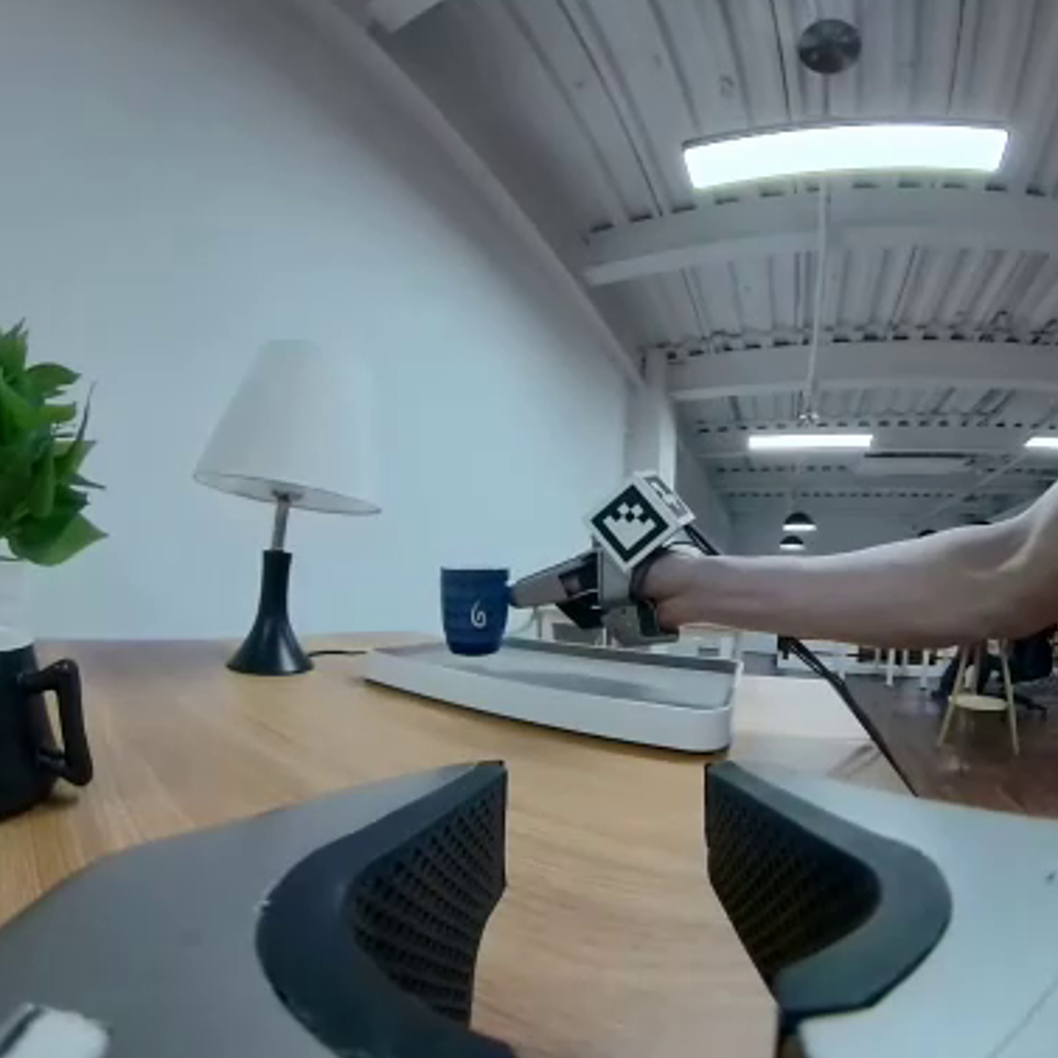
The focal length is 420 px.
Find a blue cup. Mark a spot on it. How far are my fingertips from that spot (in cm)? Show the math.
Where the fingertips would meet: pixel (612, 738), depth ≈ 11.0 cm
Blue cup: pixel (478, 610), depth ≈ 42.6 cm
Ahead = object depth - fingertip depth = 42.6 - 11.0 = 31.6 cm
Right of the fingertips ≈ -11.6 cm
Down from the fingertips ≈ 1.5 cm
Distance = sqrt(ahead^2 + right^2 + down^2) = sqrt(31.6^2 + (-11.6)^2 + 1.5^2) = 33.7 cm
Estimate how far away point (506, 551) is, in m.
1.932
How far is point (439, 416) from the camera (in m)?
1.521
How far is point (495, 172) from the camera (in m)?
1.500
